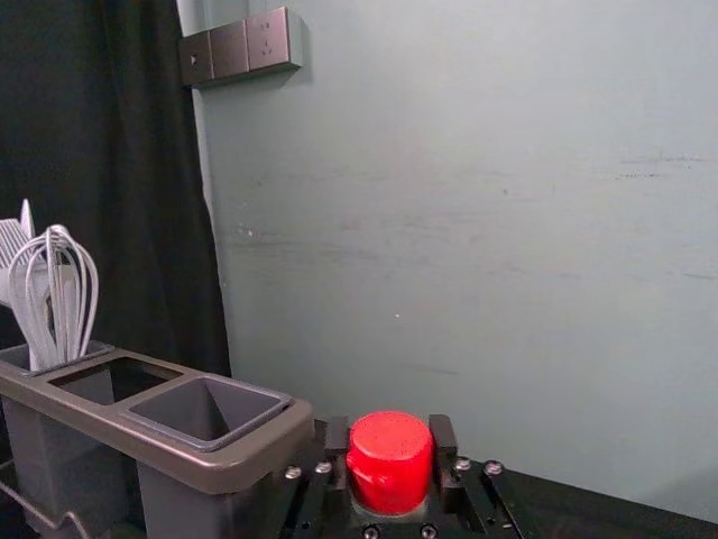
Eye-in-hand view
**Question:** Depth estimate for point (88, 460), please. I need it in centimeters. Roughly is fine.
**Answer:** ~27 cm

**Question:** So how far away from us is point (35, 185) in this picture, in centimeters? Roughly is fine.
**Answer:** ~74 cm

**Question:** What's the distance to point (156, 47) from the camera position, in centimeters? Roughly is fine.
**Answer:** ~83 cm

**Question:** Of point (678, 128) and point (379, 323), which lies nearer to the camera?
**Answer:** point (678, 128)

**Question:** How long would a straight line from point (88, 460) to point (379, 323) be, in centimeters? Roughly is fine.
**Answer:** ~55 cm

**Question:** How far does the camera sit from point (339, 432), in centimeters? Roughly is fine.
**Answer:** ~14 cm

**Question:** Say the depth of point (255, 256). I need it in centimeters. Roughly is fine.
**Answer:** ~90 cm

